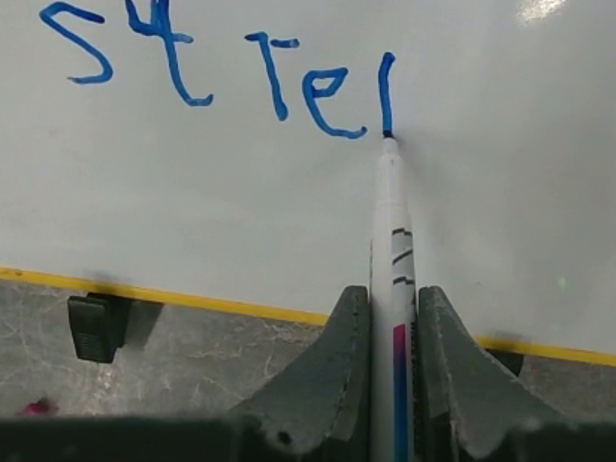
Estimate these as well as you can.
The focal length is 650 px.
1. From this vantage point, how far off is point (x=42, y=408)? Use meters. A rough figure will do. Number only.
0.27
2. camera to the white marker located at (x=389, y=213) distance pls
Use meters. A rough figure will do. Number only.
0.15
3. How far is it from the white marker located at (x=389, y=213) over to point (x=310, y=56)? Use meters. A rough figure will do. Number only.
0.05
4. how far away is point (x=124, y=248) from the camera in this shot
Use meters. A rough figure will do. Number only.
0.23
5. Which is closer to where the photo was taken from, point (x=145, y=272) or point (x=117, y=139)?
point (x=117, y=139)
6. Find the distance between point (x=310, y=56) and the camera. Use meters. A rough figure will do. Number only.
0.17
